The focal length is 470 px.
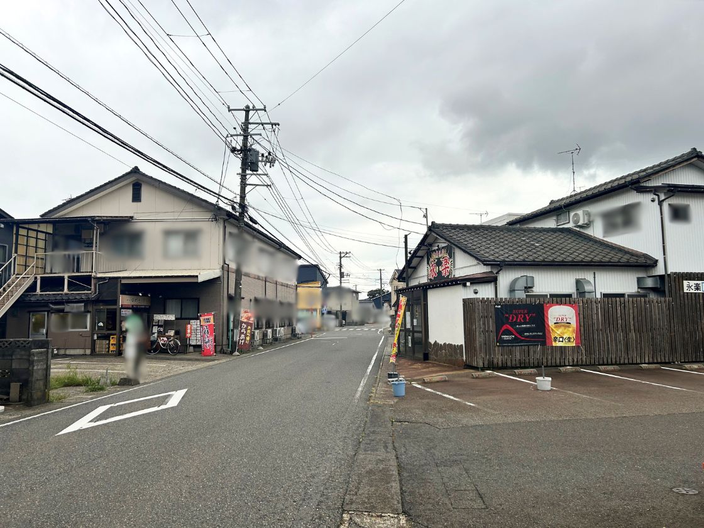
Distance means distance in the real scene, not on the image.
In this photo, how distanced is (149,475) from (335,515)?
231cm

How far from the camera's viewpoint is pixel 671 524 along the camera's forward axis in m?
4.03

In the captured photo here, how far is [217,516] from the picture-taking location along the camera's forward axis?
4227 mm

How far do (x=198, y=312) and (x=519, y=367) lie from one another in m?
15.4

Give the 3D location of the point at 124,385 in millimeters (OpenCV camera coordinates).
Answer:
(-6061, 3235, 12609)

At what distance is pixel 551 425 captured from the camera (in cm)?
754

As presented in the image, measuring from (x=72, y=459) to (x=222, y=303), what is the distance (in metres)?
17.1

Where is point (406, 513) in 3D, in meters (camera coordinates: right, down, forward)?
(0.51, 2.32, 4.41)

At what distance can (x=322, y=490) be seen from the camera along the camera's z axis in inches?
192

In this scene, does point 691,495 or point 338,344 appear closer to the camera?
point 691,495

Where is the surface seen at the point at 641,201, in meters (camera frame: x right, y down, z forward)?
(10.39, -2.24, 17.02)

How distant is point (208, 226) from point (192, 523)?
2056cm

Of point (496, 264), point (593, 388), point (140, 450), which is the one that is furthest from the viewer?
point (496, 264)

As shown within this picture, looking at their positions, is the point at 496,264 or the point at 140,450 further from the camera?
the point at 496,264

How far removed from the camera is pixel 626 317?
47.8 ft

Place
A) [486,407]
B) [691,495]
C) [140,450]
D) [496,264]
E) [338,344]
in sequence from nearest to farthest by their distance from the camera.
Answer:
[691,495] < [140,450] < [486,407] < [496,264] < [338,344]

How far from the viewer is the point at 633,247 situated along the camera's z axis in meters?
17.2

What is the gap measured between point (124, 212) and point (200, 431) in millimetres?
19774

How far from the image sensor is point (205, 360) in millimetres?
19500

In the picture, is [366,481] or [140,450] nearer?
[366,481]

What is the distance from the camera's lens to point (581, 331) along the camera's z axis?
557 inches

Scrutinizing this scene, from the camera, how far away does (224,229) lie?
2358 centimetres

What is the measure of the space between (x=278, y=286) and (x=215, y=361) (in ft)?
49.6
